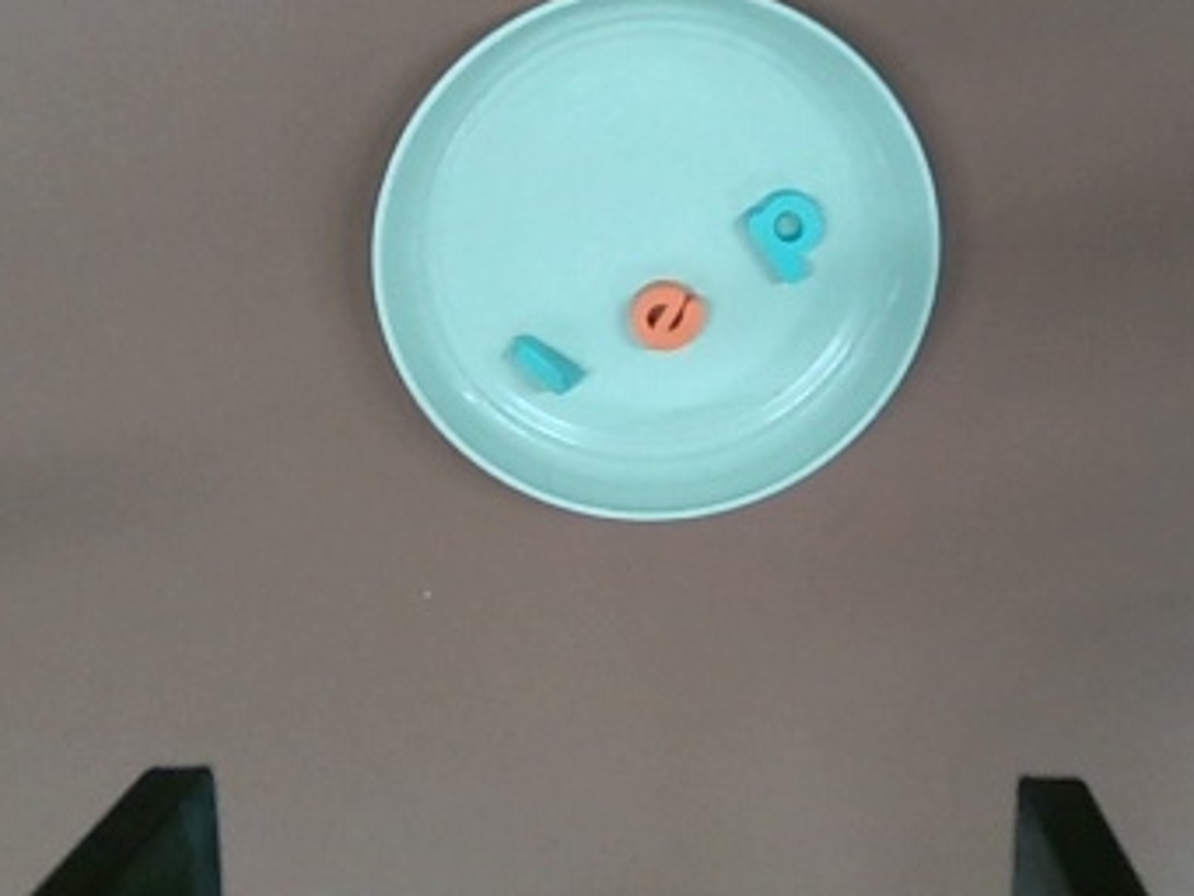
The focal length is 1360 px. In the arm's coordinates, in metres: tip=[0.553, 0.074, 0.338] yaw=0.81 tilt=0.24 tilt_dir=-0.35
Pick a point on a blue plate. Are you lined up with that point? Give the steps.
Blue plate: at (660, 204)
Where the gripper would land: (585, 173)
Error right in the image ≈ 0.026 m
Error up in the image ≈ -0.013 m
Image right, in the arm's axes = (cos(yaw), sin(yaw)) = (cos(0.81), sin(0.81)) = (0.689, 0.724)
Image up, in the arm's axes = (-sin(yaw), cos(yaw)) = (-0.724, 0.689)
Move = error right * image right + error up * image up = 0.026 * (0.689, 0.724) + (-0.013) * (-0.724, 0.689) = (0.027, 0.010) m
Target = tip + move = (0.553, 0.074) + (0.027, 0.010) = (0.580, 0.084) m
Length of the move = sqrt(0.027^2 + 0.010^2) = 0.029 m
Lined up (within 0.02 m)? 0.029 >= 0.02, so no
